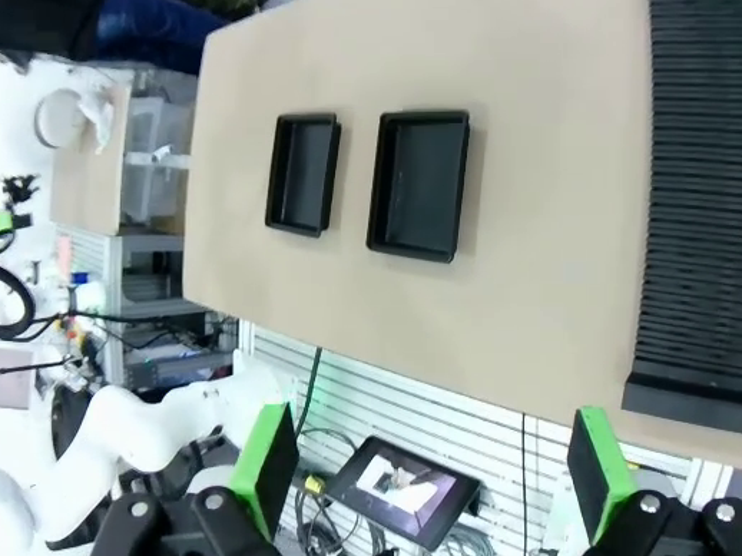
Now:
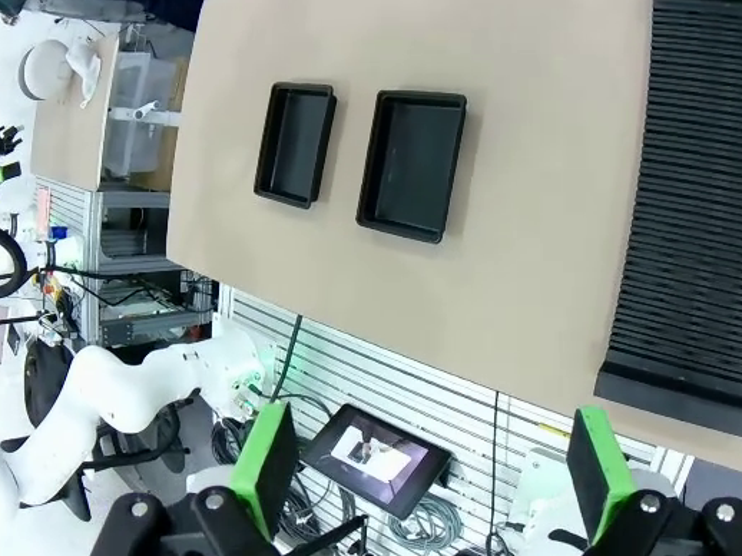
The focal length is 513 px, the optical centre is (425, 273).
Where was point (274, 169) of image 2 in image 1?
[284, 201]
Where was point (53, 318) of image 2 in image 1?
[79, 363]
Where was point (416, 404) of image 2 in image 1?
[442, 433]
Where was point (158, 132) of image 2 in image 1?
[175, 176]
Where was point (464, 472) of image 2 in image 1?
[495, 499]
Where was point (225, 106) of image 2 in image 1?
[233, 142]
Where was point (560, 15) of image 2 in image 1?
[557, 19]
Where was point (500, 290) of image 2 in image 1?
[517, 306]
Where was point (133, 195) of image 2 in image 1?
[154, 239]
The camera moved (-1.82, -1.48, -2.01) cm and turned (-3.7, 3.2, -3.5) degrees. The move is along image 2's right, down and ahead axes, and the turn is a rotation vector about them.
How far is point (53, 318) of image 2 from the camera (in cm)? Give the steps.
Match in image 1: (79, 363)
Lens distortion: too large to triangulate
Estimated depth ~ 186.7 cm
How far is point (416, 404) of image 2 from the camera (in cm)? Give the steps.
Match in image 1: (442, 433)
Lens distortion: small
Without the rotation = (442, 433) rotated by (3.7, -3.2, 3.5) degrees = (405, 397)
Parallax in x = 405 - 416 = -11 px
Pixels from centre = 405 - 425 = -20 px
Depth = (focal length * move right - pixels from centre * move ahead) / parallax = (513 * (-1.82) - (-20) * (-2.01)) / (-11) = (-933.66 - 40.2) / (-11) = -973.86 / (-11) = 88.5 cm
